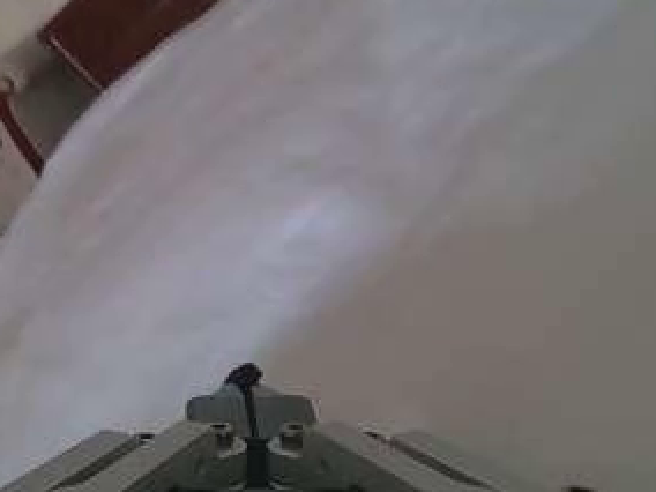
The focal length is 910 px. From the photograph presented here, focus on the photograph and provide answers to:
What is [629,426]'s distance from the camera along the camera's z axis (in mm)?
174

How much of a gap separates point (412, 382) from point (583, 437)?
0.226 feet

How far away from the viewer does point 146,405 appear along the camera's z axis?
1.189 ft

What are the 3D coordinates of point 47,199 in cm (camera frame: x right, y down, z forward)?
(-31.0, -5.0, 97.2)

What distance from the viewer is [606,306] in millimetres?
205

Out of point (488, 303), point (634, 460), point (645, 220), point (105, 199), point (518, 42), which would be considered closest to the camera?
point (634, 460)

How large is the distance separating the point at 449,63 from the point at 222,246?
12.9 centimetres

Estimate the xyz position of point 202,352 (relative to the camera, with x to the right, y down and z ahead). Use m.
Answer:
(-0.051, 0.042, 0.361)

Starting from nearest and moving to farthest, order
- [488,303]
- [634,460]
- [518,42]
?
[634,460], [488,303], [518,42]

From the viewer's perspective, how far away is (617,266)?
212 millimetres

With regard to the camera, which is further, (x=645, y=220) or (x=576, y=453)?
(x=645, y=220)

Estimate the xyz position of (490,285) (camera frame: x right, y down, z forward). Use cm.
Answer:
(4.2, 1.0, 25.0)

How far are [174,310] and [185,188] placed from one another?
0.150m

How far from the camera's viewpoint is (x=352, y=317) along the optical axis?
0.298 meters

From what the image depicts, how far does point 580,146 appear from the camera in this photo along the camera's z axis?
272 mm

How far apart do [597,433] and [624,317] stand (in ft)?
0.097

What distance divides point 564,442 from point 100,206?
58.3 cm

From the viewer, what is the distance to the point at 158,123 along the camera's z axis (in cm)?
83.4

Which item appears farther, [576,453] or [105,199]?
[105,199]

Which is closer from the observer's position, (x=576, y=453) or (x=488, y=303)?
(x=576, y=453)

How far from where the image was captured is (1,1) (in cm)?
338.6

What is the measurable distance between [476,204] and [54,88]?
3.035 meters

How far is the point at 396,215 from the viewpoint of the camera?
32.7cm
